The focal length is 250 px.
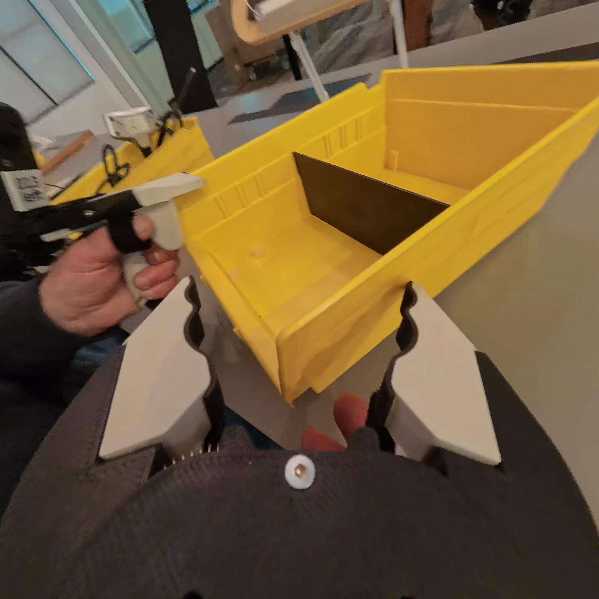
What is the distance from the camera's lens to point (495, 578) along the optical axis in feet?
0.12

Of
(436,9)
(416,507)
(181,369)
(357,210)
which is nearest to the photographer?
(416,507)

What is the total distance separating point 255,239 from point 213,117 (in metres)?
0.75

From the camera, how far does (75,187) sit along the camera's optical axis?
530 mm

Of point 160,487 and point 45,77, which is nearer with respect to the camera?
point 160,487

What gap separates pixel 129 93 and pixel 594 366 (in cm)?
596.0

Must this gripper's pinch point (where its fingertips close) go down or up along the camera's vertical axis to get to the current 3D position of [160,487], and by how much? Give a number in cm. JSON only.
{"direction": "down", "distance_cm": 5.0}

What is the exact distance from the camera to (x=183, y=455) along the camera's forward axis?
64mm

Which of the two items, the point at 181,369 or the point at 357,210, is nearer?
the point at 181,369

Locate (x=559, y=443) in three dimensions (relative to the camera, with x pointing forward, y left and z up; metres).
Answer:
(0.148, -0.153, -0.085)

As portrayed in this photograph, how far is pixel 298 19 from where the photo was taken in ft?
1.08

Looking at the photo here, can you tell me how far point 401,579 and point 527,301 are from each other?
22.9 centimetres

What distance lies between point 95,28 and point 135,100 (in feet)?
2.74

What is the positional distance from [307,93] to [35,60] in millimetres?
5299

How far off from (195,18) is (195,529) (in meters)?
7.04

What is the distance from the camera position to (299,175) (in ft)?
0.93

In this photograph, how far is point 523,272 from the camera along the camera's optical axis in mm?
208

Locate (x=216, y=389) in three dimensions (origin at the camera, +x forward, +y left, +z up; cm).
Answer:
(7.5, 2.5, -2.7)

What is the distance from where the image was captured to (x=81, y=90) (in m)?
3.76

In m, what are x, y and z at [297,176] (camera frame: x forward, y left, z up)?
(0.285, 0.003, 0.140)

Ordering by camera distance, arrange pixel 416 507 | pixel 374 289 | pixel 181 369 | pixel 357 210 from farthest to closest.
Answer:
pixel 357 210 > pixel 374 289 > pixel 181 369 > pixel 416 507

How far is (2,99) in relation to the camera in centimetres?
319.5

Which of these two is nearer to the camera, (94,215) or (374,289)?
(374,289)

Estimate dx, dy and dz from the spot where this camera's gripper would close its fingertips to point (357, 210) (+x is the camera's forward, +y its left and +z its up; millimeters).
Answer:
(85, -55, 70)

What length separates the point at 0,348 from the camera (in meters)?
0.24

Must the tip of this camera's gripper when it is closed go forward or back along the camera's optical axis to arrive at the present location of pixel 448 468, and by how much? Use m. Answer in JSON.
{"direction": "back", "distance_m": 0.098}

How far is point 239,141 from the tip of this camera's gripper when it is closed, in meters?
0.61
